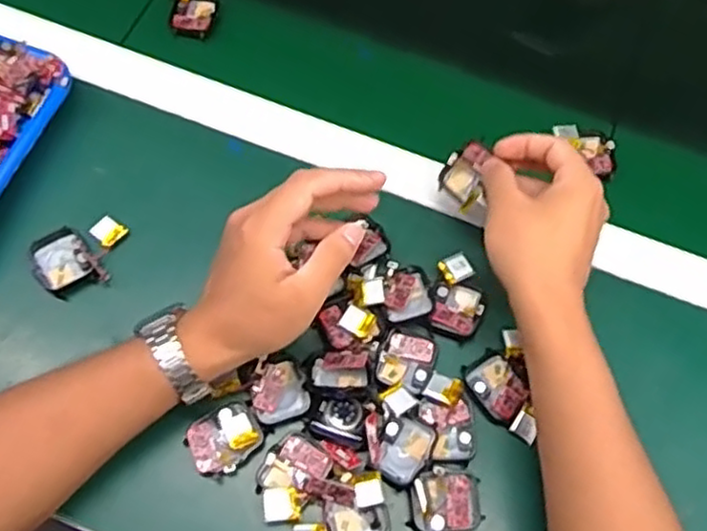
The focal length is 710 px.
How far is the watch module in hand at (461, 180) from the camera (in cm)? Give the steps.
Opposite edges: (466, 144), (466, 210)
Actual span ≈ 4.7 cm
Apparent span = 210 - 144 = 66 px
Distance = focal length * actual span / apparent span = 710 * 4.7 / 66 = 50.6 cm
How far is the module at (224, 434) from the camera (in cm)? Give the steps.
Opposite edges: (192, 459), (258, 423)
Actual span ≈ 4.9 cm
Apparent span = sqrt((258 - 192)^2 + (459 - 423)^2) = 75 px
Distance = focal length * actual span / apparent span = 710 * 4.9 / 75 = 46.4 cm
